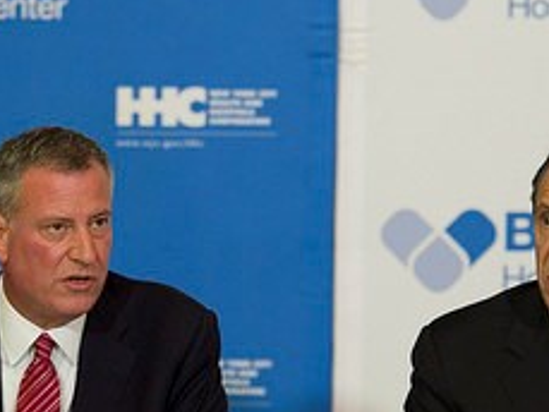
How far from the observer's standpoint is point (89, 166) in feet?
23.0

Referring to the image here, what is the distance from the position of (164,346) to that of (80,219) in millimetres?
425

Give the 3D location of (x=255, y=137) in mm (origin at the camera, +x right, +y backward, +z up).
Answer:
(-50, -9843, 177)

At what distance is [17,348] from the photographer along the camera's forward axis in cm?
718

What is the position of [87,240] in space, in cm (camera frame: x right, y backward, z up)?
(-34, -693, -6)

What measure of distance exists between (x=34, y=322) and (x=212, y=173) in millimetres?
2671

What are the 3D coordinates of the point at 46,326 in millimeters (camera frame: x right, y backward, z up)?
(-431, -7205, -229)

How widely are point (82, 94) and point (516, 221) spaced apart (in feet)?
3.85

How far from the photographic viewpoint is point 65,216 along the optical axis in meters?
6.93

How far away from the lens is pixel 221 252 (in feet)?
32.3

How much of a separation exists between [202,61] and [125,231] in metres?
0.48

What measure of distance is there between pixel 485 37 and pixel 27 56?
3.90 ft

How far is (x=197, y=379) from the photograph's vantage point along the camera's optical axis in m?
7.31

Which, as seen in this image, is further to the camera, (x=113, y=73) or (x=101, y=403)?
(x=113, y=73)

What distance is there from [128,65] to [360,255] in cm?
78

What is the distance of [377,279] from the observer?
984 cm

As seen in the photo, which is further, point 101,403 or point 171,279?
point 171,279

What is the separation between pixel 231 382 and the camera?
388 inches

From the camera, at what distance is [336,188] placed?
9863mm

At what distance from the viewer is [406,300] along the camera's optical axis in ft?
32.3

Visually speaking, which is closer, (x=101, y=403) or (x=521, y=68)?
(x=101, y=403)
